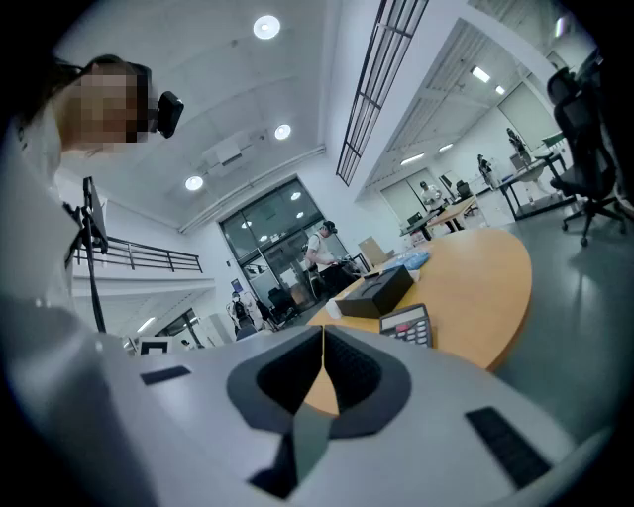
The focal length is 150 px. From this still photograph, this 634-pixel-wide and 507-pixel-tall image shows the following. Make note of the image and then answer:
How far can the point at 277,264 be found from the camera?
195.82 inches

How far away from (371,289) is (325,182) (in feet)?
18.401

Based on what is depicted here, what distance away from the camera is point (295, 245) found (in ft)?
16.813

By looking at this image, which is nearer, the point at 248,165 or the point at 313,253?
the point at 313,253

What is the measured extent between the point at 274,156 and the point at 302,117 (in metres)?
1.742

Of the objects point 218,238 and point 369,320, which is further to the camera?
point 218,238

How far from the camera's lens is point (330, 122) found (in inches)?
158.17

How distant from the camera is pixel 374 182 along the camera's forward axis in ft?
16.511

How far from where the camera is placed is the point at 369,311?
460 millimetres

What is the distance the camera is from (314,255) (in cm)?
206.1

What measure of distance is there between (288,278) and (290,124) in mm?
5316

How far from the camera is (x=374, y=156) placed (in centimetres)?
318.1

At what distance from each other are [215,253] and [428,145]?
8146 mm

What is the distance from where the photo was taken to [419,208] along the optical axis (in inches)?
208.87

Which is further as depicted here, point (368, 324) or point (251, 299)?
point (251, 299)

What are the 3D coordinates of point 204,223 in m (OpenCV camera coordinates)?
(-4.369, -1.086, 4.707)

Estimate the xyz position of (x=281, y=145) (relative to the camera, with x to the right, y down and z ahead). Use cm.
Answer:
(-147.9, -400.0, 477.9)
